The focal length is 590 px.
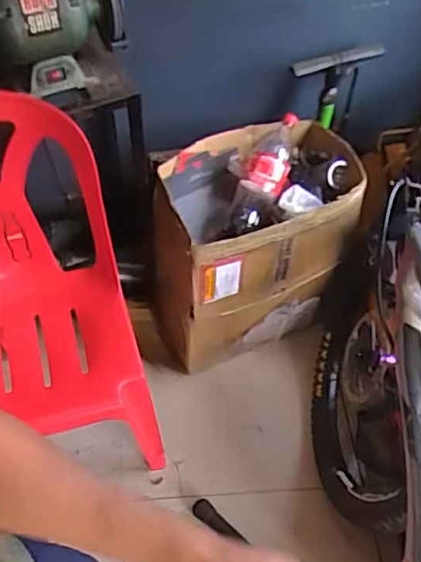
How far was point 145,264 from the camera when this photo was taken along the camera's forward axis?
1606mm

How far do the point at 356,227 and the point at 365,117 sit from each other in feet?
1.075

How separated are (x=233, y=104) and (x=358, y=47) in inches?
11.37

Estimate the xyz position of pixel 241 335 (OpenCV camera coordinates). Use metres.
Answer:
(0.079, 0.144, 1.535)

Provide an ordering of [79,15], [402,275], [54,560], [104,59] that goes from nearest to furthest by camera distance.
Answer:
1. [402,275]
2. [54,560]
3. [79,15]
4. [104,59]

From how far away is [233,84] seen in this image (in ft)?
4.622

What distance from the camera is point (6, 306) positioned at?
1.217 meters

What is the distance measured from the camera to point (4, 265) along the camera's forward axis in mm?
1240

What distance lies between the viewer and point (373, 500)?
1150mm

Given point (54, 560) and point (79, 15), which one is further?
point (79, 15)

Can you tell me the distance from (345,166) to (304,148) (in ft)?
0.583

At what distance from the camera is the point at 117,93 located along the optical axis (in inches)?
45.85

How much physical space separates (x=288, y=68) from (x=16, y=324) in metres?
0.795

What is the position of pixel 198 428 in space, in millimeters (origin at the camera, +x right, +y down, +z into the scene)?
(-34, 400, 1564)

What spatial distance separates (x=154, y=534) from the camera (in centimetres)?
43.1

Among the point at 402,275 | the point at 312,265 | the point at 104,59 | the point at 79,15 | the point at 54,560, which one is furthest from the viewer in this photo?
the point at 312,265

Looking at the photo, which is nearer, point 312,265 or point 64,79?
point 64,79

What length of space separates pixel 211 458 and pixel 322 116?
897 mm

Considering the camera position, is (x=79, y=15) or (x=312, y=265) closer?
(x=79, y=15)

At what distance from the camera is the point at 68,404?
3.602ft

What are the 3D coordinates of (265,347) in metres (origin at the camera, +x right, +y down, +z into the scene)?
(0.147, 0.181, 1.595)

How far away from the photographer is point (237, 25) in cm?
133.9

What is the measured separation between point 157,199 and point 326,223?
40.1cm
